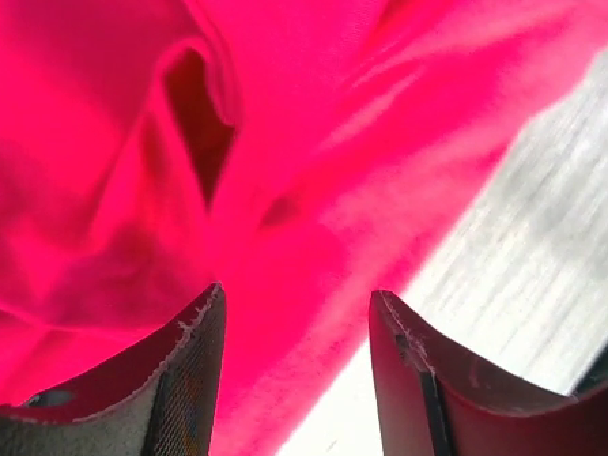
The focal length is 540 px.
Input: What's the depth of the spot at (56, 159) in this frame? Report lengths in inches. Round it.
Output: 6 in
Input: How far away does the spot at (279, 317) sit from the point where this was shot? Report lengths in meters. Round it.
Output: 0.18 m
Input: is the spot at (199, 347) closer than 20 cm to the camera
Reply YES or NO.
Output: YES
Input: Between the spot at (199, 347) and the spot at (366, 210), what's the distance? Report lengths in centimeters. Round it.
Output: 9 cm
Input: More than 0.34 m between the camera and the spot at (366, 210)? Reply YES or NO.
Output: NO
